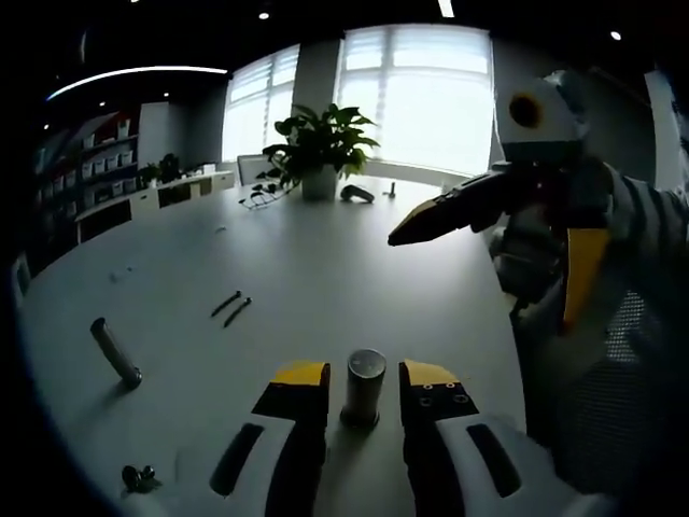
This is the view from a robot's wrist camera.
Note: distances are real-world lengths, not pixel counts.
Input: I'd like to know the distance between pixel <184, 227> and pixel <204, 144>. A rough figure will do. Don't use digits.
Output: one hundred eighty-one inches
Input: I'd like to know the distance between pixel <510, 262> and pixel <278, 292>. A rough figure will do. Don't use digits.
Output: fifty-one inches
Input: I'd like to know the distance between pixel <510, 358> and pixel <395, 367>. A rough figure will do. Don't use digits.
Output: five inches
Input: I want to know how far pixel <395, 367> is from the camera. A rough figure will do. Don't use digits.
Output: seven inches
